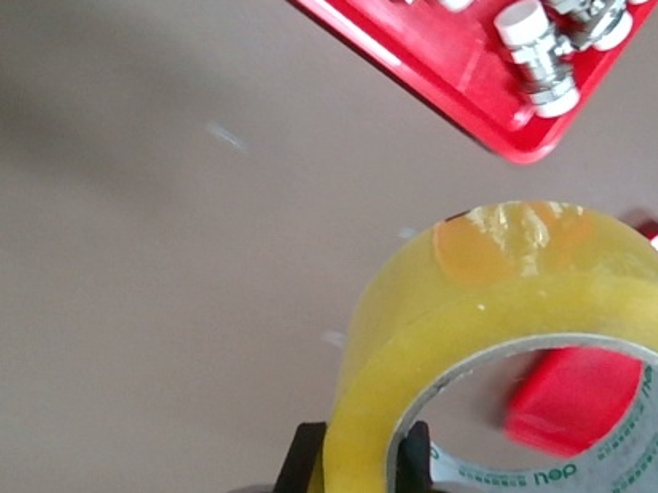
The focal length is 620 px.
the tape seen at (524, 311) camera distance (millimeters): 128
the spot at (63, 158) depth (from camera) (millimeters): 476
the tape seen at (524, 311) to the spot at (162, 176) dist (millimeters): 421
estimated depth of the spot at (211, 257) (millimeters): 554
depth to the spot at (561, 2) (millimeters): 499
